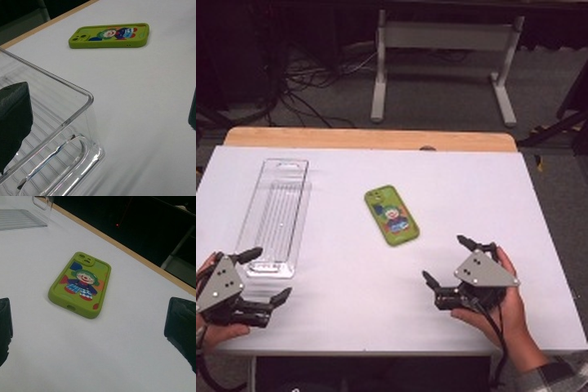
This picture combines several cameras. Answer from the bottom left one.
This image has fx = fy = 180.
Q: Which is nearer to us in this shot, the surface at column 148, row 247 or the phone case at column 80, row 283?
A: The phone case at column 80, row 283.
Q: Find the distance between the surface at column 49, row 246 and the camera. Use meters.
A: About 0.341 m.
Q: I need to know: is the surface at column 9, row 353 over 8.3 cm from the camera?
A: Yes.
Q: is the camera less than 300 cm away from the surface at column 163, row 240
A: Yes.
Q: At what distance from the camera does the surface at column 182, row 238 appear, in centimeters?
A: About 153.3 cm.
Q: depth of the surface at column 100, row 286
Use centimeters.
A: About 28.2 cm.
